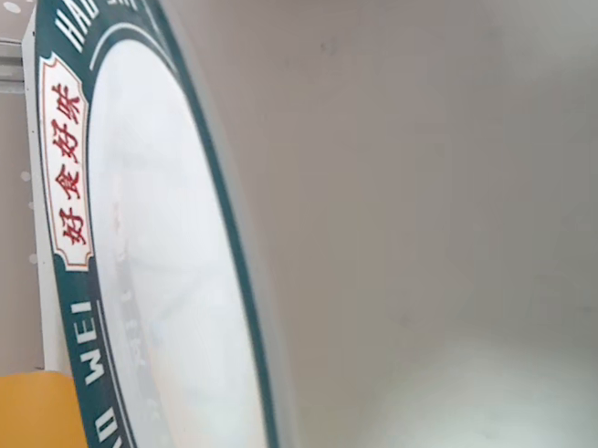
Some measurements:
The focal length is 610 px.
Prompt: In this picture, how far from the camera is the point at column 82, row 203?
Response: Maybe 8.2 inches.

Prompt: What's the depth to the point at column 151, row 20?
Response: The depth is 4.8 inches.

Prompt: what is distance of the point at column 124, row 300 to the camera
Response: The camera is 7.9 inches from the point at column 124, row 300.

